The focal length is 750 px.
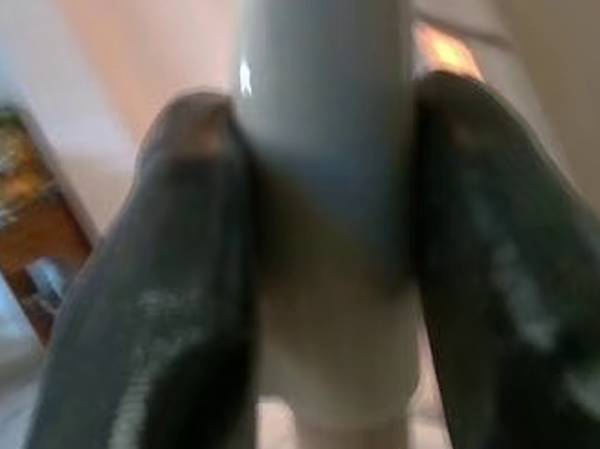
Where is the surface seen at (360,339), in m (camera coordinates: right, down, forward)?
(0.007, 0.014, 0.092)

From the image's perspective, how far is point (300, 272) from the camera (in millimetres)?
84

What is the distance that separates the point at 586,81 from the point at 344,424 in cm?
82.7

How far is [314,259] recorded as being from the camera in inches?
3.30

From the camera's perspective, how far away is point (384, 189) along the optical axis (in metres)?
0.081

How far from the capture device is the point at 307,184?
8.0 centimetres

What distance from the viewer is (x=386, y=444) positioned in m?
0.108

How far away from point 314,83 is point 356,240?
18 millimetres

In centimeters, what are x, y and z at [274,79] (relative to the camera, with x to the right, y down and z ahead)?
(-0.3, -1.5, 7.7)

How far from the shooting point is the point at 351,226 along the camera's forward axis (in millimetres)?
82

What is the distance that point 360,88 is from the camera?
0.076 metres

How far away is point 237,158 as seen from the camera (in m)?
0.075

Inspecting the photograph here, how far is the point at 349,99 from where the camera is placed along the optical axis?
0.077 m

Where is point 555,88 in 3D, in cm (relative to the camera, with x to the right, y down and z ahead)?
(29.0, -15.6, 84.6)
